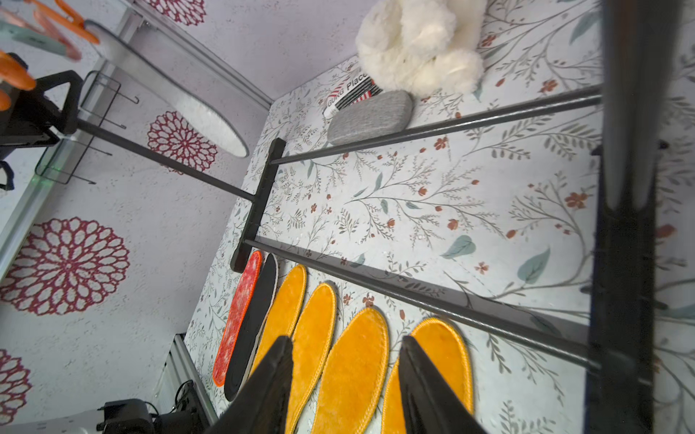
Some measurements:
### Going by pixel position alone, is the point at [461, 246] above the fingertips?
Yes.

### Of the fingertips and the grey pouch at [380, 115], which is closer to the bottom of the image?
The fingertips.

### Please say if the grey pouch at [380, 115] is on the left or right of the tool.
Right.

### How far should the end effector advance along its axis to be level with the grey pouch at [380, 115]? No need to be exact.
Around 30 centimetres.

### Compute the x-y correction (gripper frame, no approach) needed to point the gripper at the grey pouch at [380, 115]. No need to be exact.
5 centimetres right and 5 centimetres up.

